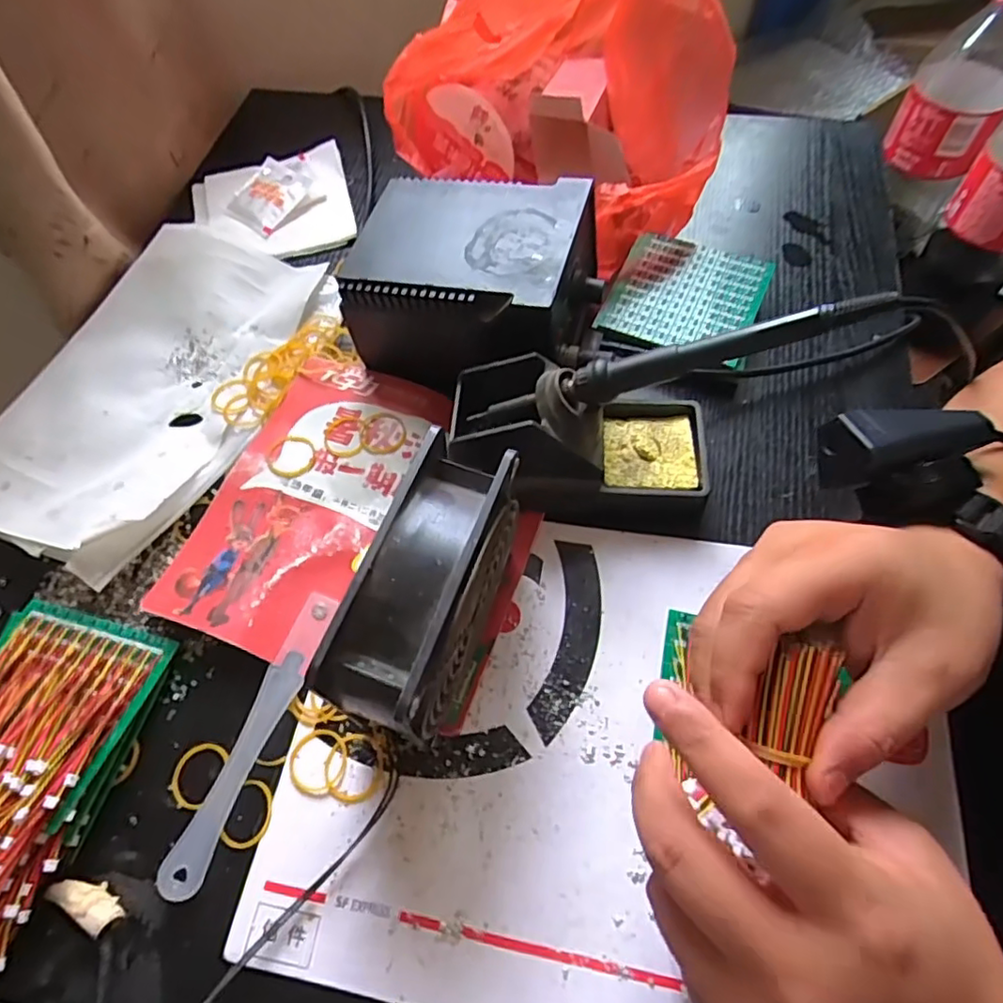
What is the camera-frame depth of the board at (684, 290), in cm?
43.2
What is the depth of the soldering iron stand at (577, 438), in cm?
35.4
